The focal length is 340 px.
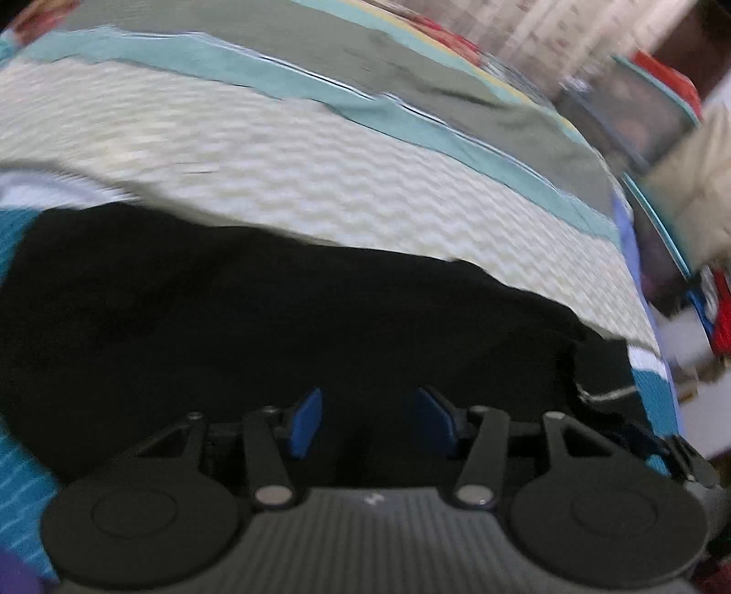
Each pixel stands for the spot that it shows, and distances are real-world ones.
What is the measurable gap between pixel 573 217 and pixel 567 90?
3.039 feet

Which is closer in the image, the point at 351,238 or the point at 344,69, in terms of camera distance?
the point at 351,238

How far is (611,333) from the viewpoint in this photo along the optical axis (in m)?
0.449

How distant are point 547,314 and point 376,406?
22.2cm

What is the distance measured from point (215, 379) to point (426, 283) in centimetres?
16.7

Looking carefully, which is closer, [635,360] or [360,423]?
[360,423]

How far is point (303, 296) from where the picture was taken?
21.7 centimetres

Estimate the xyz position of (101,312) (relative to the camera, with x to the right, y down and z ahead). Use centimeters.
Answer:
(-15.0, 0.0, 14.4)

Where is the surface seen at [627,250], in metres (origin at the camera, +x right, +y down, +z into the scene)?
(0.635, -0.158, 0.673)

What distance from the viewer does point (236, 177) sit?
0.288 meters

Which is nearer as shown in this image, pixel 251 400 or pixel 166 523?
pixel 166 523

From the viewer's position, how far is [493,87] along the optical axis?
621 mm

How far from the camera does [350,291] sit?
233mm

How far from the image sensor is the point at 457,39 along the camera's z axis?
687 mm

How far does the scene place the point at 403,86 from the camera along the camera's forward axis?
50.6 cm

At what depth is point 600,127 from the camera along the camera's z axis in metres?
0.884

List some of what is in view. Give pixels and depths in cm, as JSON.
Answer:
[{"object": "patterned bedspread", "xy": [320, 183], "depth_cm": 33.9}, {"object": "black pants", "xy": [283, 320], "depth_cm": 20.5}]

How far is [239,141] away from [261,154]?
3.1 centimetres
